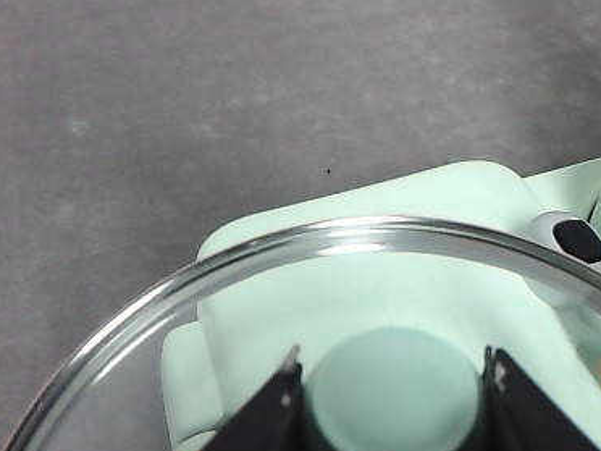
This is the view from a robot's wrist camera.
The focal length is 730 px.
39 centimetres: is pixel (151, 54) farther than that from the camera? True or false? true
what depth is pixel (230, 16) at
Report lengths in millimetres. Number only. 568
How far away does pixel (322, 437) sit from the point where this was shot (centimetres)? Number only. 10.8
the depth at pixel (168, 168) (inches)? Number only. 18.6
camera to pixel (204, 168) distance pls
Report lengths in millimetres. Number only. 472
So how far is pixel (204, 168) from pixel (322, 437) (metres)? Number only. 0.375
